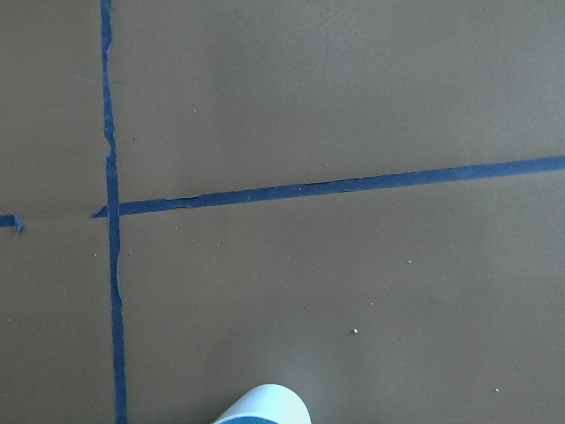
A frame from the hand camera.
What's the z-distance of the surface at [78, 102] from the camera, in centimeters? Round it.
Roughly 35 centimeters.
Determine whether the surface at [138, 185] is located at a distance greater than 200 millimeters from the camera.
Yes.
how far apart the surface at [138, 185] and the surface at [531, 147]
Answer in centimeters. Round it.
It's about 31 centimeters.
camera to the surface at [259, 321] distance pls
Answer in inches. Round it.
The surface at [259, 321] sits about 12 inches away.
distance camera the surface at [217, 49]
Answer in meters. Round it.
The surface at [217, 49] sits about 0.34 meters away.
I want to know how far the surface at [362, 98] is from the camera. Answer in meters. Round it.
That's 0.32 meters.
